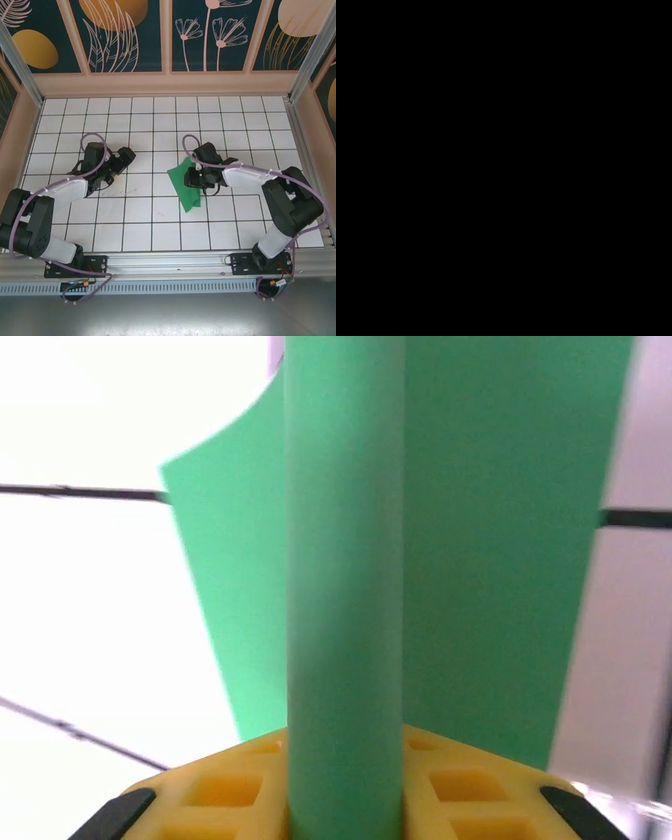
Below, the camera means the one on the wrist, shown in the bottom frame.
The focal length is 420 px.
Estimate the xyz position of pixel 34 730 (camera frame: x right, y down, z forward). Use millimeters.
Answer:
(-140, 64, 191)

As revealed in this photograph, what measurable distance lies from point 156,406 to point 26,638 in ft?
0.407

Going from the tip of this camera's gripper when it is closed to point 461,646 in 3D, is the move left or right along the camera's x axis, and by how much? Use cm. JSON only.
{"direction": "right", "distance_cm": 2.7}

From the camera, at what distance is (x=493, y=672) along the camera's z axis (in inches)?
3.75

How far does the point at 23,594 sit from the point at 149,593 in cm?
7.7

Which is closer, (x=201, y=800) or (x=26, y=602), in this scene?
(x=201, y=800)

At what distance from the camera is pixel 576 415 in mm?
82

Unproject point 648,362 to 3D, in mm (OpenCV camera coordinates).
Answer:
(60, -44, 79)

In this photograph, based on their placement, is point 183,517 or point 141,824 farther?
point 183,517

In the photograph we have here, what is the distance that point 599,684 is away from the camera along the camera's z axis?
0.091 metres

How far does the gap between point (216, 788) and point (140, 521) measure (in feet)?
0.340

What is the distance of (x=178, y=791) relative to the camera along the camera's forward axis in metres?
0.064

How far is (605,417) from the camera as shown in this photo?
80 millimetres

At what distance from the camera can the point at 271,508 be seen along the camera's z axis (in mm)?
113

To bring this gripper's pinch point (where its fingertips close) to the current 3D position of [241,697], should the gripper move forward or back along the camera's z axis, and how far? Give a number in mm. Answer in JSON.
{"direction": "forward", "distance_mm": 37}

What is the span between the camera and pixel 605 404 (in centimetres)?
8.0

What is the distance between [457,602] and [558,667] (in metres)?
0.026

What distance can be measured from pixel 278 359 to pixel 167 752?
139 millimetres

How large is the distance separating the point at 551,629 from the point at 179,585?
112 millimetres

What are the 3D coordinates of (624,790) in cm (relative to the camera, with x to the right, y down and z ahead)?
(6.4, 4.4, 9.2)

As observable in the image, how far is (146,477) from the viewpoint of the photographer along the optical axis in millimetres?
138

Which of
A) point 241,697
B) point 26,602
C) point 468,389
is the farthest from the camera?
point 26,602

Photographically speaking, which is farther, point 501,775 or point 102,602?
point 102,602

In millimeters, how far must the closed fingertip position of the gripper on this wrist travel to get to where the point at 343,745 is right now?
40

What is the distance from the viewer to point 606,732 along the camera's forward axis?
92mm

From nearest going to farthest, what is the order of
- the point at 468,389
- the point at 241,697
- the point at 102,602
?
the point at 468,389 < the point at 241,697 < the point at 102,602

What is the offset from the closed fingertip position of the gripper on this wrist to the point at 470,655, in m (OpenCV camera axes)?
(0.029, -0.020, 0.003)
